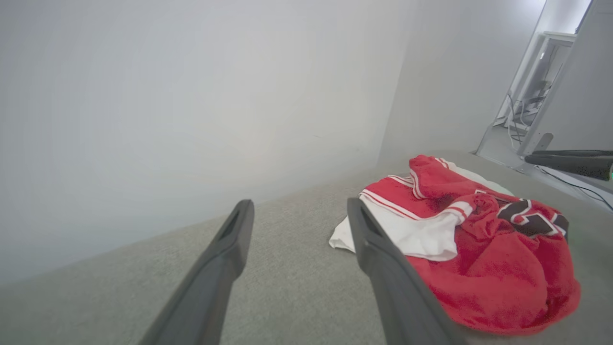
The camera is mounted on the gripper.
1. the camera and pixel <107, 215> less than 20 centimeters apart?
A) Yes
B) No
B
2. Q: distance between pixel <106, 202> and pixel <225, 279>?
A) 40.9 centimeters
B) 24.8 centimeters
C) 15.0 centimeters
A
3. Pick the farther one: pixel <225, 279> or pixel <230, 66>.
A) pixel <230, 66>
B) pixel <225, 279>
A
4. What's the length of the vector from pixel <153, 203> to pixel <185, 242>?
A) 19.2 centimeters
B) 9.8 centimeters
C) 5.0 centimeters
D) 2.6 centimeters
A
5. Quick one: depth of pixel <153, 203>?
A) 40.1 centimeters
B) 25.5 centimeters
A
